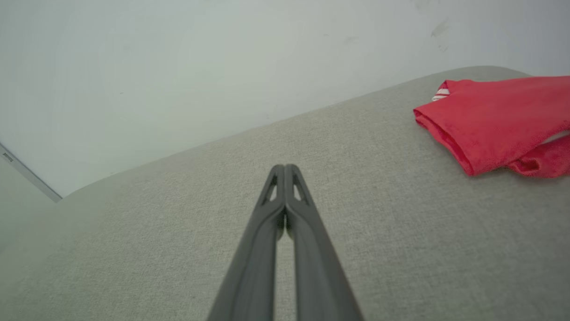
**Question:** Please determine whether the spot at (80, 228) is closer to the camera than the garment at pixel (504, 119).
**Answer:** no

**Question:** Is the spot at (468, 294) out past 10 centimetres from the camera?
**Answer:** yes

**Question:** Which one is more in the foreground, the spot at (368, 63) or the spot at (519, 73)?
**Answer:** the spot at (519, 73)

